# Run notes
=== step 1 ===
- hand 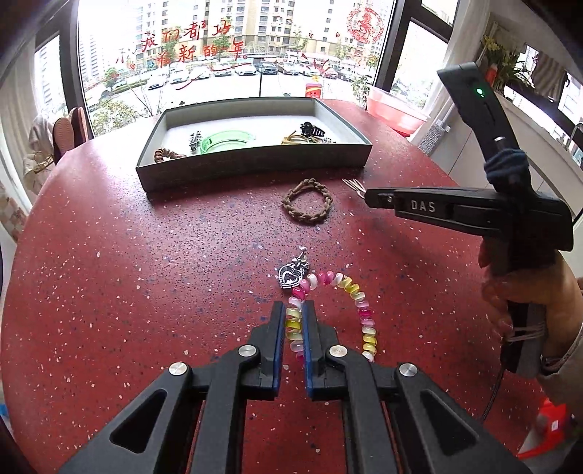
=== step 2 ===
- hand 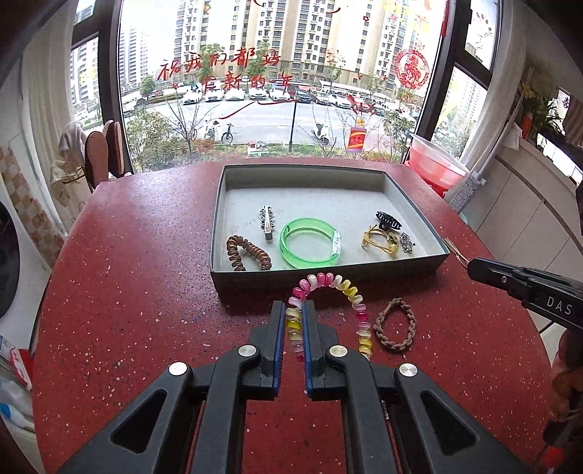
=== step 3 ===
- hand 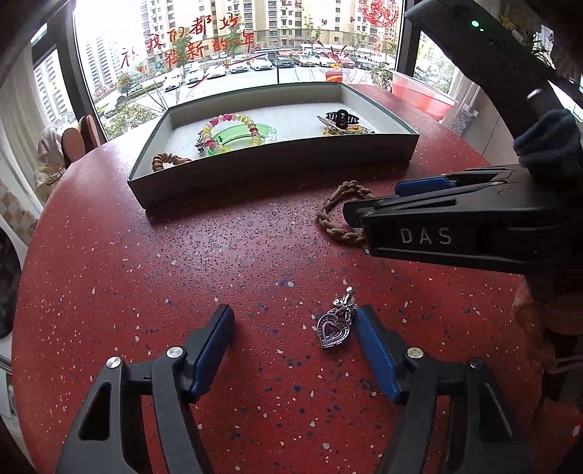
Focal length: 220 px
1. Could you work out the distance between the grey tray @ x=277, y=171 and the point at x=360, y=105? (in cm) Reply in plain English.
Around 20.7 cm.
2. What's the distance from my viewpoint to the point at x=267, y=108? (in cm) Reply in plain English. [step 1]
I'd estimate 36.0 cm.
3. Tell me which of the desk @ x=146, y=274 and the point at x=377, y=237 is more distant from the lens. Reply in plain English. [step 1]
The point at x=377, y=237 is deeper.
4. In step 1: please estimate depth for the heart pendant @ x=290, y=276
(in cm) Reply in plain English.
17.0 cm or so.
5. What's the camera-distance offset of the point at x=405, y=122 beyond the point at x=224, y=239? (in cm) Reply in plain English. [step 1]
The point at x=405, y=122 is farther by 71.4 cm.
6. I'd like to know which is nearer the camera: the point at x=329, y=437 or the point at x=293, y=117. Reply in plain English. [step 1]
It looks like the point at x=329, y=437 is nearer.
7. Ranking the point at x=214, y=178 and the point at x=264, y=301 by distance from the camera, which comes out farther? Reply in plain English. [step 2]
It's the point at x=214, y=178.
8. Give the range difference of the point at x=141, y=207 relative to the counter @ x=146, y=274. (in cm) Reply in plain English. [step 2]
The point at x=141, y=207 is 7.7 cm farther back.
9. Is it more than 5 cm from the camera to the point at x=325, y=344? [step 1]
Yep.
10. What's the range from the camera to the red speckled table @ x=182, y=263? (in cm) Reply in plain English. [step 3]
I'd estimate 14.7 cm.
